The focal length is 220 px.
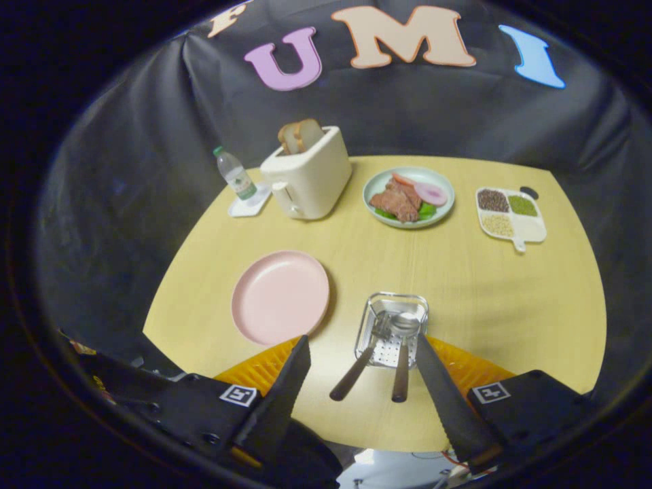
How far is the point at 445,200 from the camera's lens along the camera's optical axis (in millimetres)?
429

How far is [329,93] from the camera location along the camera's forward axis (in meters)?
0.553

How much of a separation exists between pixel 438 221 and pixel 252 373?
1.468ft

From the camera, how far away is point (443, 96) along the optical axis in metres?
0.428

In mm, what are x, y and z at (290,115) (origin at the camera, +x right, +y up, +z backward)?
(-153, 525, -668)

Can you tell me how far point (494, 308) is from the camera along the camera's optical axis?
0.898 ft

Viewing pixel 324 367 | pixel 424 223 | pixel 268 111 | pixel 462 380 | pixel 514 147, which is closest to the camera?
pixel 462 380

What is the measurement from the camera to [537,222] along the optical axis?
0.312 meters

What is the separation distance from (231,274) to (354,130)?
0.619m

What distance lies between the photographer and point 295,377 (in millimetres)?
103

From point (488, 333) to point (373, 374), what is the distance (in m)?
0.200

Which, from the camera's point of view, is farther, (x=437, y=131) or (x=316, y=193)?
(x=437, y=131)

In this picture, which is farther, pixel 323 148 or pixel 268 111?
pixel 268 111

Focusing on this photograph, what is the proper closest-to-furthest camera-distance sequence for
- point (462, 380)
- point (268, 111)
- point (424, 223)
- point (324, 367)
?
point (462, 380)
point (324, 367)
point (424, 223)
point (268, 111)

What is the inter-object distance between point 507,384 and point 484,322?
0.289 meters

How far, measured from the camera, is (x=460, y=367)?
0.269 feet

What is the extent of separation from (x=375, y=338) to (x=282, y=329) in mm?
174

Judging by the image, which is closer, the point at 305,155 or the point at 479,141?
the point at 305,155

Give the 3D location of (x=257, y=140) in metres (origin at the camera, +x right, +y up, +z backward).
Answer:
(-0.306, 0.490, -0.801)

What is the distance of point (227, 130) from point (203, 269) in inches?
26.50

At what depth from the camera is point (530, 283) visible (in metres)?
0.267

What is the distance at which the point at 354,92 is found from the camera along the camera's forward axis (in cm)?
52.4

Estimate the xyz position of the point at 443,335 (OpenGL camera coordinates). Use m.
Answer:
(0.176, -0.163, -0.283)
